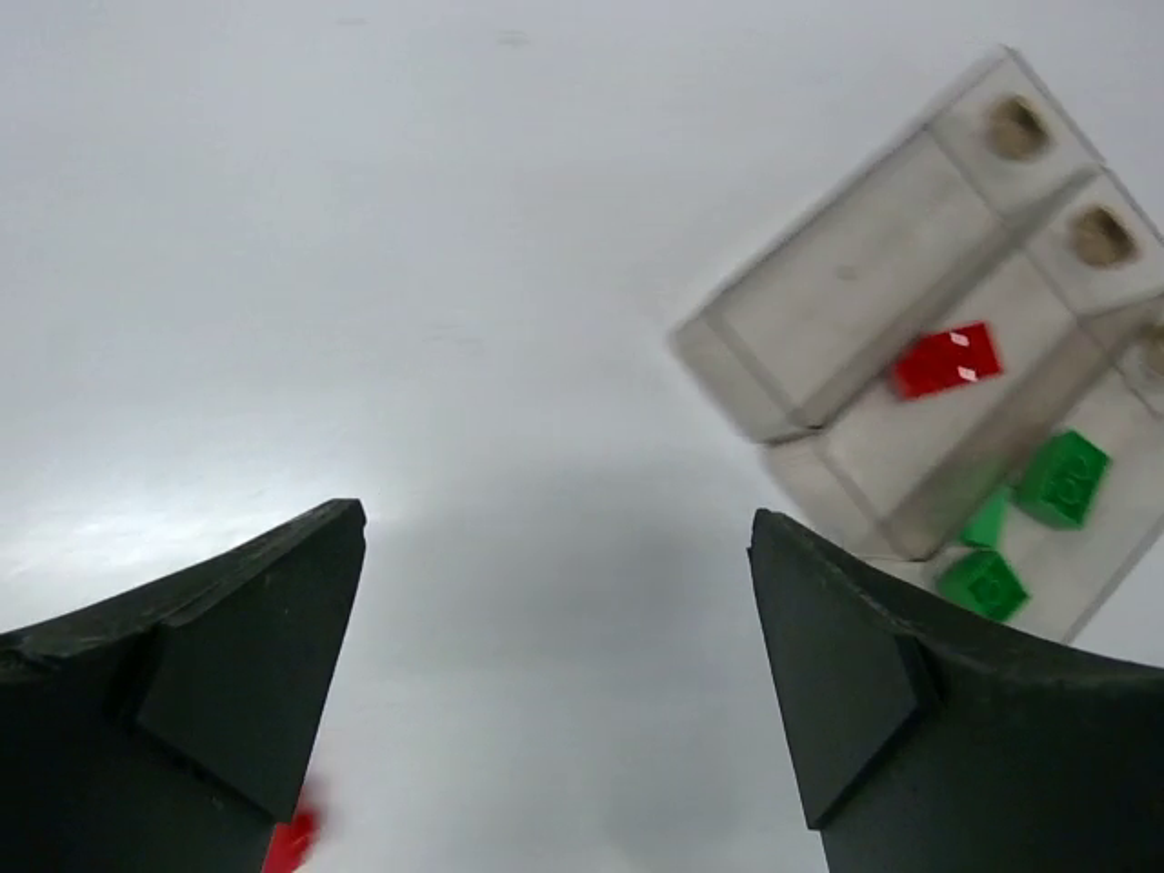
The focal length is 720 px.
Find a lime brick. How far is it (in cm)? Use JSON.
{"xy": [1057, 490], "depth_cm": 39.1}
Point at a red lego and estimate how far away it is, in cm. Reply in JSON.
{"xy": [959, 355], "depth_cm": 39.3}
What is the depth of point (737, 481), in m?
0.38
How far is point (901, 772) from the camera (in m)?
0.08
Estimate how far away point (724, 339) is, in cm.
37.9
